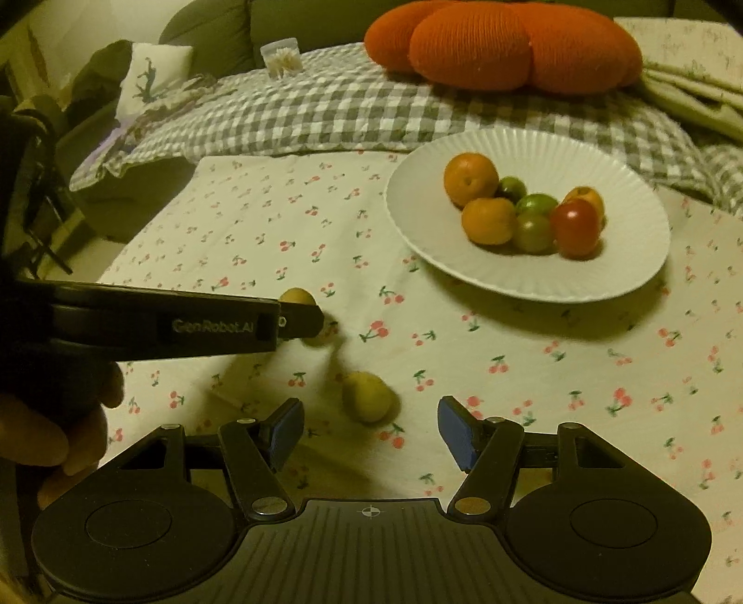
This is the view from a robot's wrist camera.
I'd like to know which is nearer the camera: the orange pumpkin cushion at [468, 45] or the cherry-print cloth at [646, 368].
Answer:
the cherry-print cloth
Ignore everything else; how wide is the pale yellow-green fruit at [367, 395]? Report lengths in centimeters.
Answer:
Best guess: 2.9 centimeters.
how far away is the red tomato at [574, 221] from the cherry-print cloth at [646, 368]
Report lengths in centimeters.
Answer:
Best guess: 10.0 centimeters.
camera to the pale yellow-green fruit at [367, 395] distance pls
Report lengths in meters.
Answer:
About 0.171 meters.
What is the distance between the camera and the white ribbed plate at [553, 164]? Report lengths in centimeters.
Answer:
Close to 25.2 centimeters.
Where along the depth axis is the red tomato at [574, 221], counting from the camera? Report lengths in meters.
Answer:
Roughly 0.182 meters.
